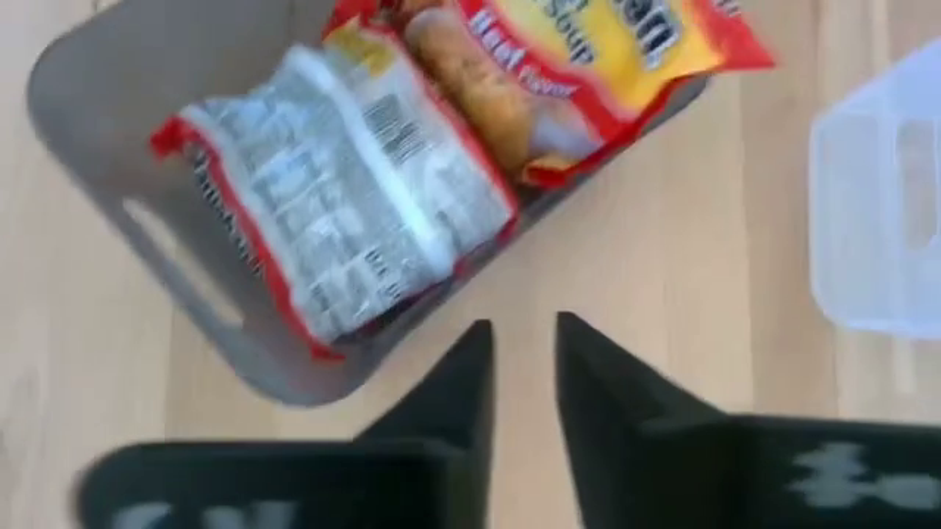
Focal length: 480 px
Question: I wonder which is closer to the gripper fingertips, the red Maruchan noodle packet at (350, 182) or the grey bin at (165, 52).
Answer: the red Maruchan noodle packet

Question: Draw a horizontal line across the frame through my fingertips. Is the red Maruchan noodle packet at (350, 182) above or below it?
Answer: above

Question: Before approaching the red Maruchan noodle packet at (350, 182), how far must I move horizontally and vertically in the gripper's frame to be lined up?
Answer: 5.8 cm left and 2.0 cm up

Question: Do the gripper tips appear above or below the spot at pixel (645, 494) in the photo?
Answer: above

